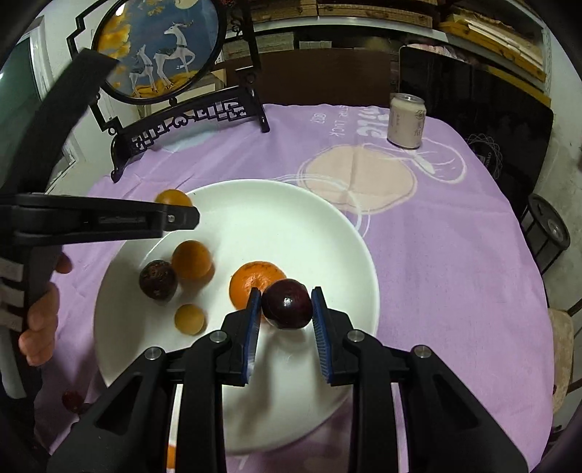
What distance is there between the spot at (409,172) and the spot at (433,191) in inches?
1.9 in.
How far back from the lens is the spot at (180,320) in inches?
5.9 in.
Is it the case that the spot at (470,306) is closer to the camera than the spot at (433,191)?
Yep.
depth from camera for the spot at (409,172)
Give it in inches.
10.7 in.
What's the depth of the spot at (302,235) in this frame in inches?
8.2 in.
